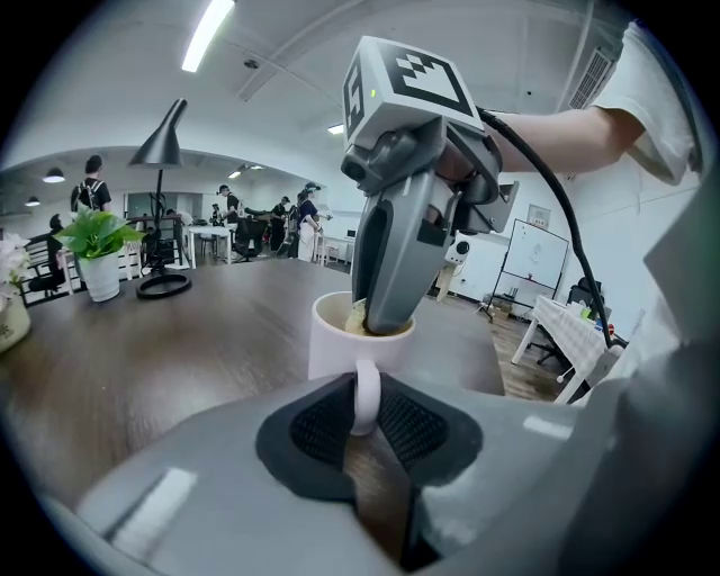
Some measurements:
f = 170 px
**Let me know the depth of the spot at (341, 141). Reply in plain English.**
From the lens, the spot at (341, 141) is about 3.354 meters away.

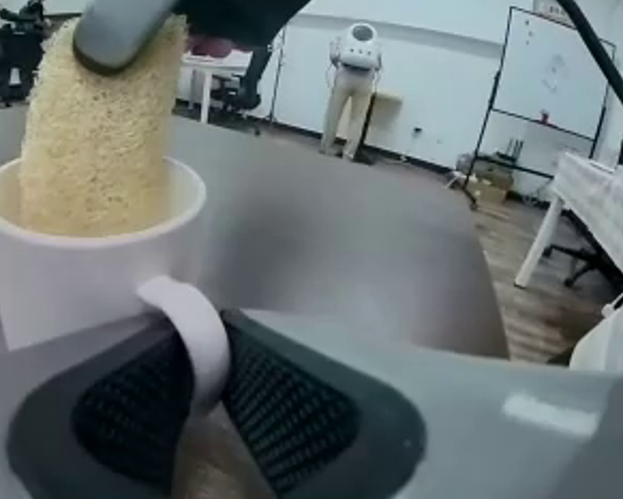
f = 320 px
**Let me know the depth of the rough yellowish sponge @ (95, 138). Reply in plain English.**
From the lens, the rough yellowish sponge @ (95, 138) is about 0.090 meters away.

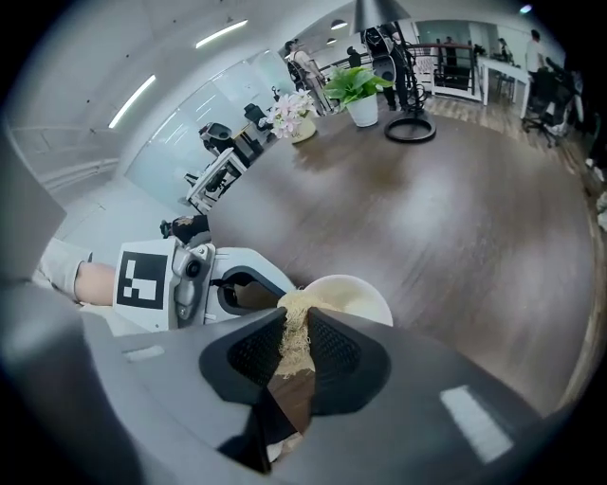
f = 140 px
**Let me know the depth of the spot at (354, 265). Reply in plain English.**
From the lens, the spot at (354, 265) is about 0.206 meters away.

